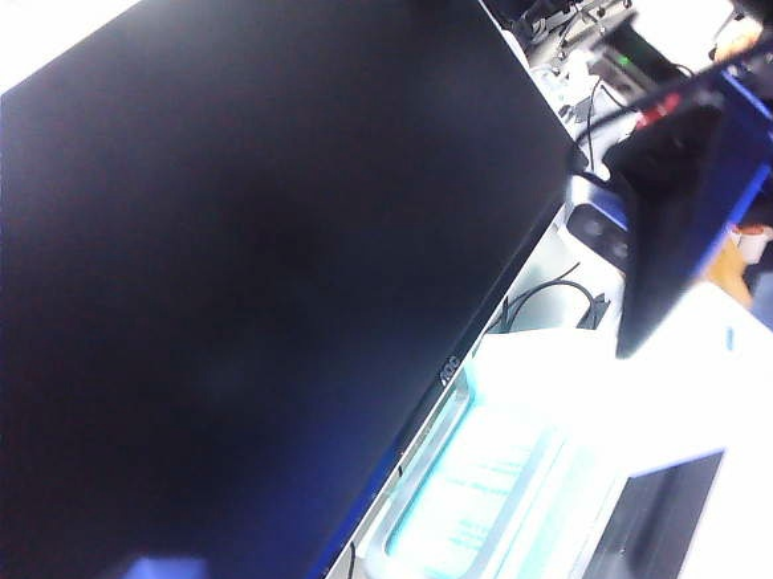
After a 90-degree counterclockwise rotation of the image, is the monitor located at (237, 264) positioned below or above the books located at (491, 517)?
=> below
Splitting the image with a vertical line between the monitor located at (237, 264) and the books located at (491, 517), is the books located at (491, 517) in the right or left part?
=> right
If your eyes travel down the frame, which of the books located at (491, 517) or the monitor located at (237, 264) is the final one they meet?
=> the books
